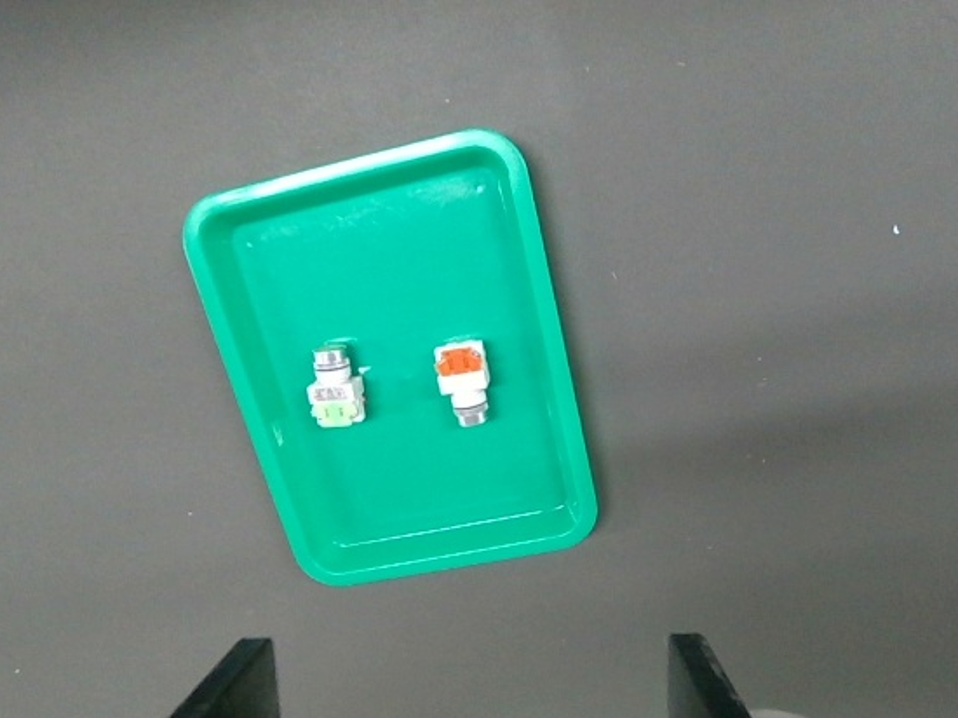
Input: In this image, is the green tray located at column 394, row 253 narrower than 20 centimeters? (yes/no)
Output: No
